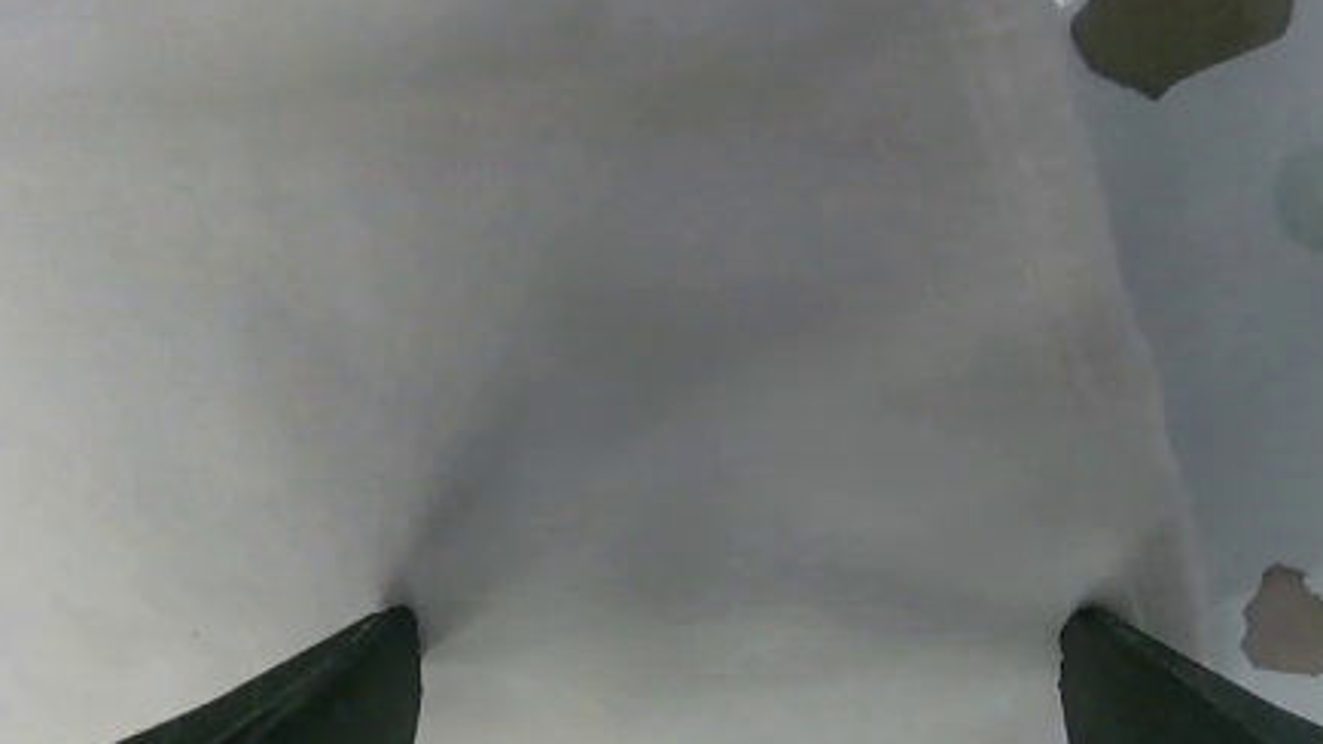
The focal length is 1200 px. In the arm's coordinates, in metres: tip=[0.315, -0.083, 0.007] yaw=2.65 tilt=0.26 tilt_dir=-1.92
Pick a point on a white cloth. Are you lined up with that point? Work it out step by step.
White cloth: at (498, 187)
Spot straight below the gripper: (739, 631)
Error right in the image ≈ -0.023 m
Error up in the image ≈ 0.059 m
Image right, in the arm's axes = (cos(yaw), sin(yaw)) = (cos(2.65), sin(2.65)) = (-0.882, 0.472)
Image up, in the arm's axes = (-sin(yaw), cos(yaw)) = (-0.472, -0.882)
Move = error right × image right + error up × image up = -0.023 × (-0.882, 0.472) + 0.059 × (-0.472, -0.882) = (-0.008, -0.063) m
New position = tip + move = (0.315, -0.083) + (-0.008, -0.063) = (0.307, -0.146) m
Length of the move = √((-0.008)² + (-0.063)²) = 0.064 m
Lined up (within 0.02 m)? 0.064 ≥ 0.02, so no
